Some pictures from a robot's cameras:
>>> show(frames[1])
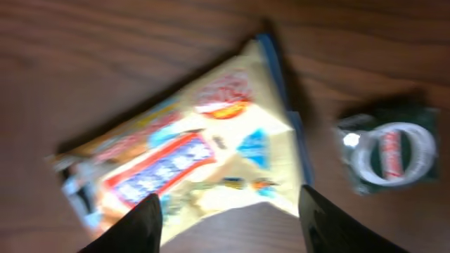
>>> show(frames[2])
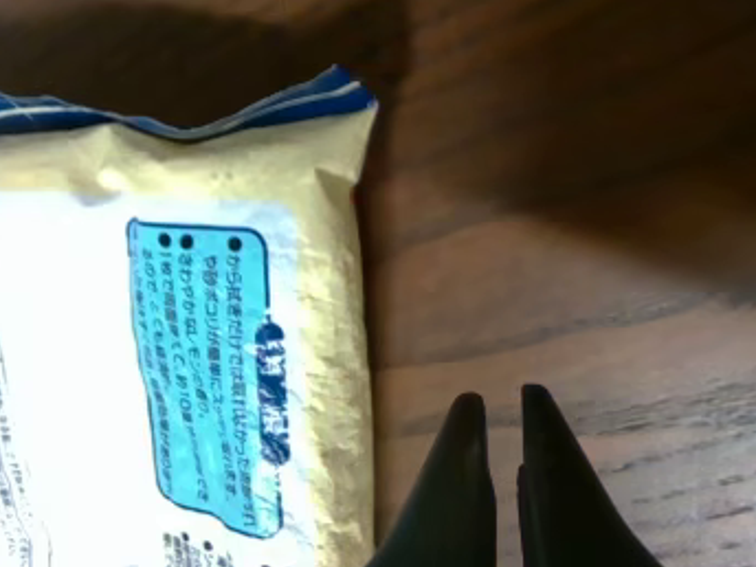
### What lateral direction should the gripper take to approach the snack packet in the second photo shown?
left

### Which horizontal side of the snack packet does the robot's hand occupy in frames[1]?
left

